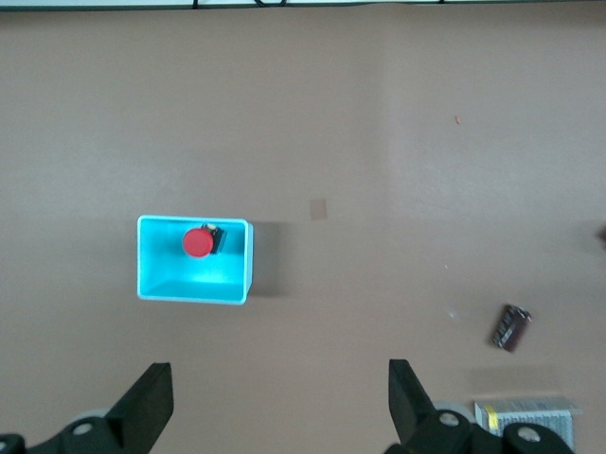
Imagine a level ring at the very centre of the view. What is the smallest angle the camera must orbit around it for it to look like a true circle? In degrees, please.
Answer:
5°
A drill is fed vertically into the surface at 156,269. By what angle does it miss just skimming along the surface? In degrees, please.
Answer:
4°
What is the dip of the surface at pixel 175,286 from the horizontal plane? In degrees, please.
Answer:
83°
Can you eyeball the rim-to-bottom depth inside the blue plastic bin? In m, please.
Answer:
0.068 meters
